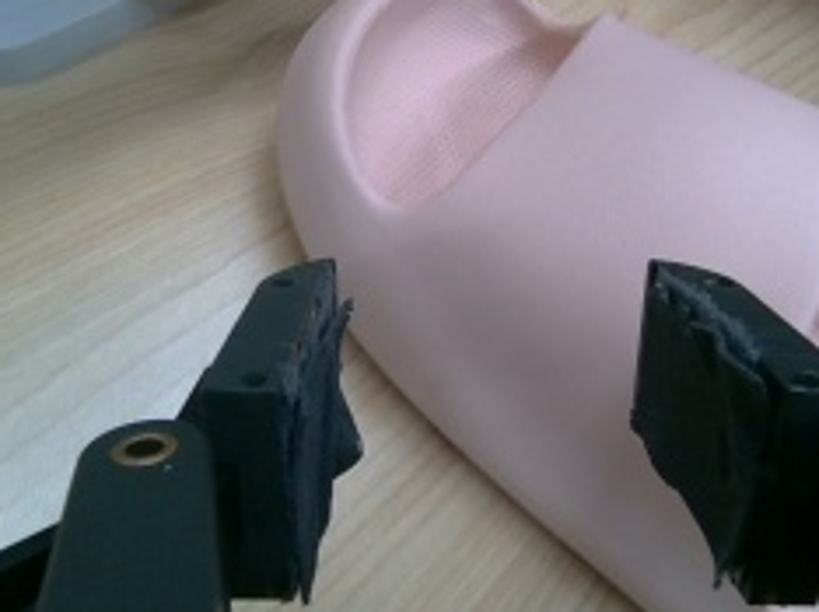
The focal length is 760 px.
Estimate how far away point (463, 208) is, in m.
0.159
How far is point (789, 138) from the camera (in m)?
0.151
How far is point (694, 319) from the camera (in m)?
0.092
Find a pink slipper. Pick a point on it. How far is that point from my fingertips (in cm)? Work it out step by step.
Where the fingertips would meet: pixel (484, 325), depth ≈ 11.2 cm
Pink slipper: pixel (523, 152), depth ≈ 16.0 cm
Ahead = object depth − fingertip depth = 16.0 − 11.2 = 4.8 cm
Right of the fingertips ≈ 1.3 cm
Down from the fingertips ≈ -3.6 cm
Distance = √(ahead² + right² + down²) = √(4.8² + 1.3² + (-3.6)²) = 6.1 cm
